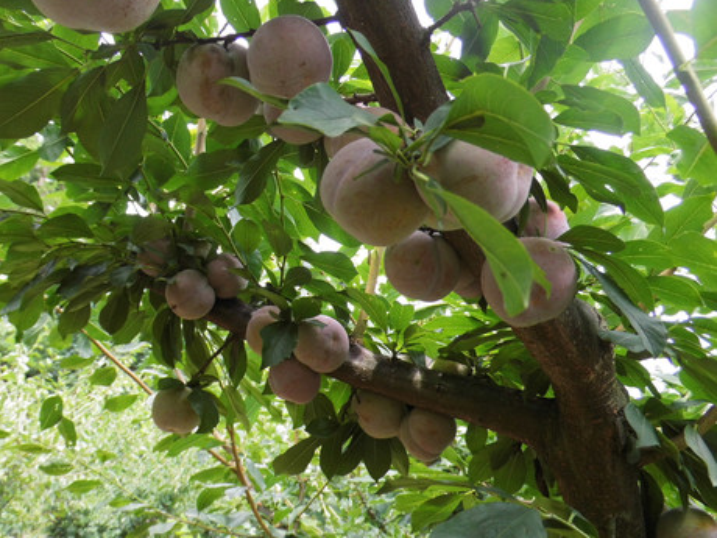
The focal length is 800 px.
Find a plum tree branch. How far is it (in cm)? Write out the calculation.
Location: (427, 387)
Opposite edges: (209, 312), (549, 428)
Apparent span = √((549 − 209)² + (428 − 312)²) = 359 px
Real span ≈ 29.5 cm
Depth = focal length × real span / apparent span = 800 × 29.5 / 359 = 65.7 cm
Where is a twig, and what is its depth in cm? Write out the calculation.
Location: (229, 36)
Opposite edges: (153, 46), (339, 19)
Apparent span = √((339 − 153)² + (46 − 19)²) = 188 px
Real span ≈ 12.0 cm
Depth = focal length × real span / apparent span = 800 × 12.0 / 188 = 51.1 cm
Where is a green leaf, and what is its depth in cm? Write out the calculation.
Location: (502, 120)
Opposite edges: (457, 97), (550, 145)
Apparent span = √((550 − 457)² + (145 − 97)²) = 105 px
Real span ≈ 4.6 cm
Depth = focal length × real span / apparent span = 800 × 4.6 / 105 = 35.0 cm
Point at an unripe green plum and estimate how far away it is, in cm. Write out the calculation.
Location: (371, 195)
Opposite edges: (332, 158), (412, 233)
Apparent span = √((412 − 332)² + (233 − 158)²) = 110 px
Real span ≈ 5.4 cm
Depth = focal length × real span / apparent span = 800 × 5.4 / 110 = 39.3 cm
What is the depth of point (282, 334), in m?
0.621
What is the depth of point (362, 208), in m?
0.396
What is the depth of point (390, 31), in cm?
47.3
